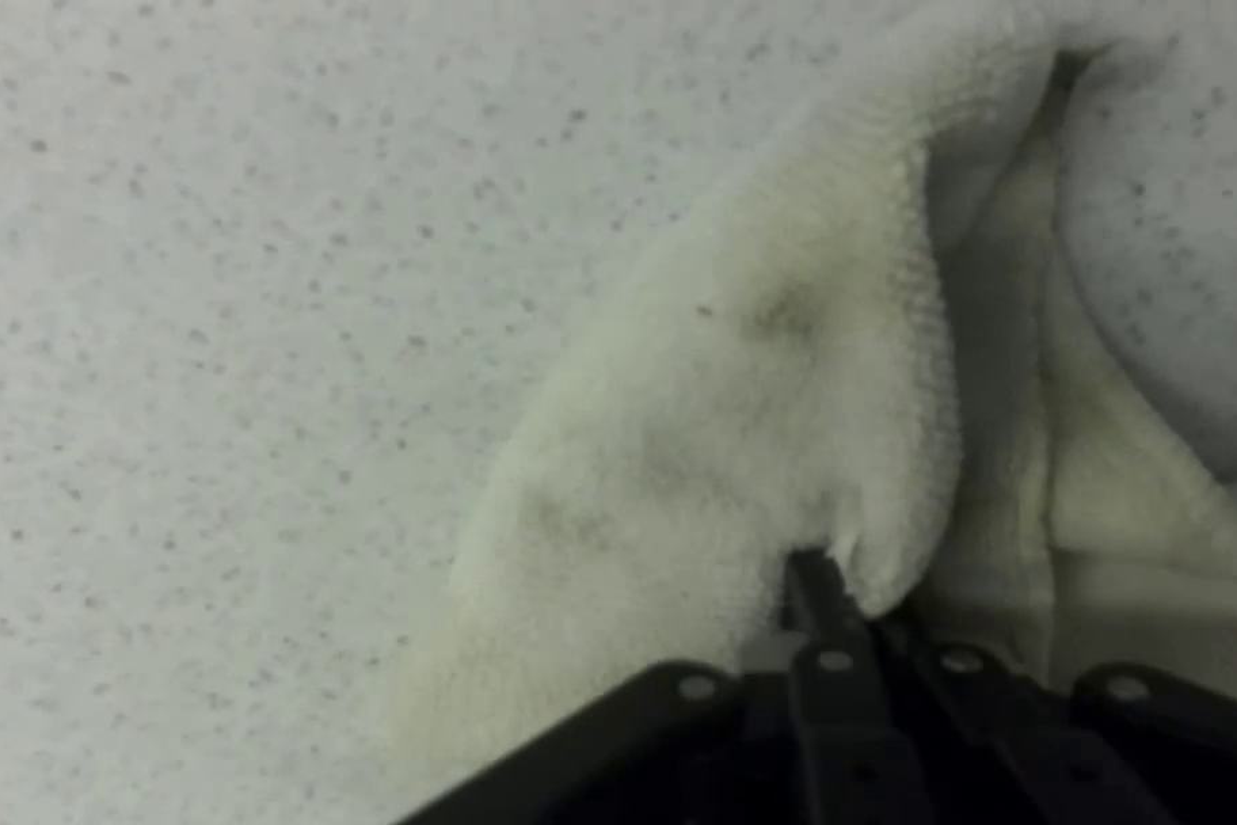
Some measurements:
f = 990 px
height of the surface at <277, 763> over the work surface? Around 0.0 cm.
